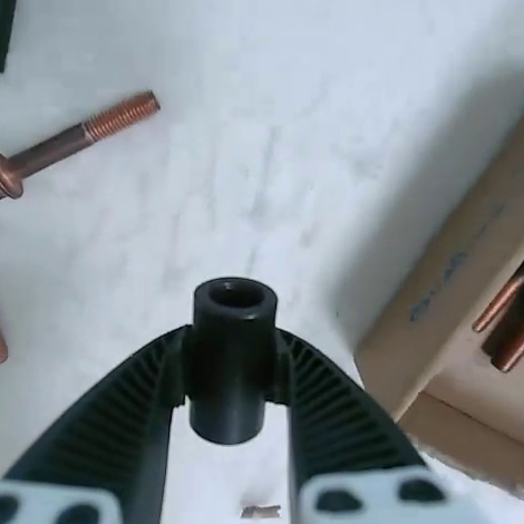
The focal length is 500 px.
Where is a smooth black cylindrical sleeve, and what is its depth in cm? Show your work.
Position in the image: (231, 345)
Edges: (228, 444), (232, 278)
Apparent size = √((232 − 228)² + (444 − 278)²) = 166 px
Real size ≈ 4.2 cm
Depth = focal length × real size / apparent size = 500 × 4.2 / 166 = 12.7 cm
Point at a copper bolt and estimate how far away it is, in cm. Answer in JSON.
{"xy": [0, 173], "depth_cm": 19.0}
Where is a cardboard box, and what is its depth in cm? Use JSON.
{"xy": [518, 428], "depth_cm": 24.1}
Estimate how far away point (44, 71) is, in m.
0.19
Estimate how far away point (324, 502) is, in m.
0.07
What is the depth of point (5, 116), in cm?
19.8
